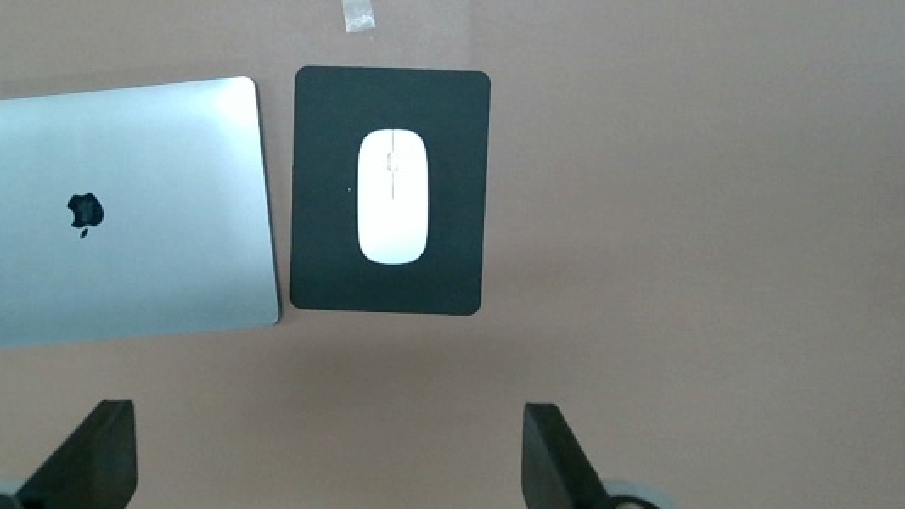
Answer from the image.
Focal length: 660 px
which is narrower irl: the silver laptop or the mouse?
mouse
In the photo, is the mouse further right or further left than the silver laptop?
right
